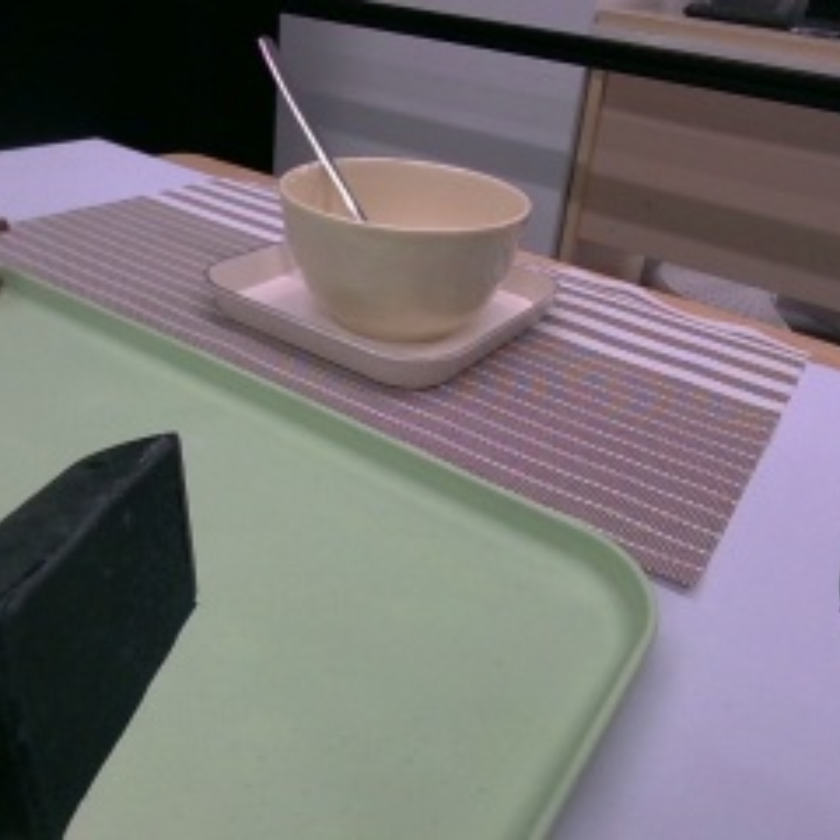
Question: the bowl at (407, 271), width
Answer: about 10.3 cm

Question: Guess how far the bowl at (407, 271) is from the lens.
Answer: about 33.1 cm

Question: Distance of the bowl at (407, 271) relative to the tray at (390, 684)?
Answer: about 18.7 cm

